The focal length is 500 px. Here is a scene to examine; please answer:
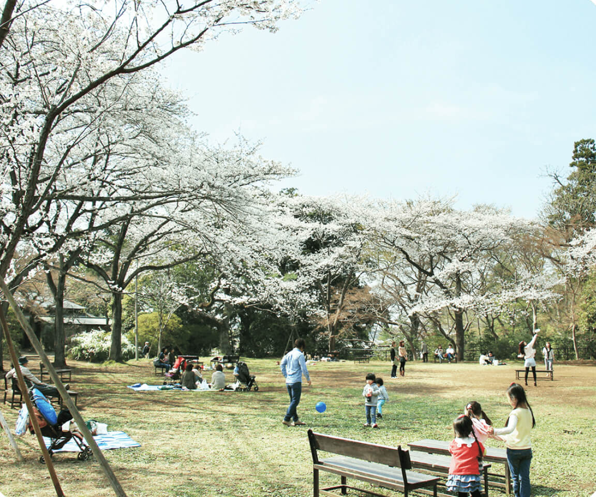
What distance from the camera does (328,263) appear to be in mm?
33000

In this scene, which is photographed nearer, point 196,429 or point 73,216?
point 196,429

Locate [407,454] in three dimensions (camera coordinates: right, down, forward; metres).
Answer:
(0.91, 1.70, 4.13)

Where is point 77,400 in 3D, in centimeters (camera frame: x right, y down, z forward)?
(-499, 345, 1128)

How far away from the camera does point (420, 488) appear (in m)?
4.54

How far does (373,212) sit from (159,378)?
18.8 metres

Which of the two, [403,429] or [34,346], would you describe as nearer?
[34,346]

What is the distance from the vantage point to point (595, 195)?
3155 centimetres

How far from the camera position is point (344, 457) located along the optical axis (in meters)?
5.63

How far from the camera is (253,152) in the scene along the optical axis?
1752 centimetres

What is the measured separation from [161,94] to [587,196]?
28745mm

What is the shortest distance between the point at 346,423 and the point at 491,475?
3844 millimetres

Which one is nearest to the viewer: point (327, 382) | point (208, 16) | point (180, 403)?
point (208, 16)

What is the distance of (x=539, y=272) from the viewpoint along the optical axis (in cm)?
3045

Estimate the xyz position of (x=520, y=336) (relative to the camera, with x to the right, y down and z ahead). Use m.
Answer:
(15.09, 5.98, 33.75)

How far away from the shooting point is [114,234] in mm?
28734

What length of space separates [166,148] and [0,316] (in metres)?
10.4

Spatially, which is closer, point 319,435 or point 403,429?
point 319,435

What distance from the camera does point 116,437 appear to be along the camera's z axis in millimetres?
7539

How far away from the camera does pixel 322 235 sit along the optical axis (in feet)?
117

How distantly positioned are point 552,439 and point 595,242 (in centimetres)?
2245

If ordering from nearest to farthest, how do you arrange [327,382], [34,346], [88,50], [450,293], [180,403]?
[34,346] < [88,50] < [180,403] < [327,382] < [450,293]

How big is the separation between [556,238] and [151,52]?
27315 mm
